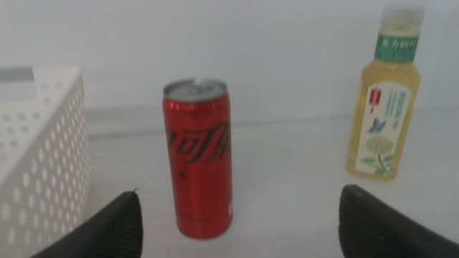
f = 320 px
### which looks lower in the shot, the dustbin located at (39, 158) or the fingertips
The fingertips are lower in the shot.

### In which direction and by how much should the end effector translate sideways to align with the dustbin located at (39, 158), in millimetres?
136 mm left, more or less.

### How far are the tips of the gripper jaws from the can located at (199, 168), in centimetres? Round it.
About 15 cm straight-line.

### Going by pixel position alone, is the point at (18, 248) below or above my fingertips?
In the photo, the point at (18, 248) is below the fingertips.

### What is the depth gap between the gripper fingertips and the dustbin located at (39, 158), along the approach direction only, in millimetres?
105 mm ahead.

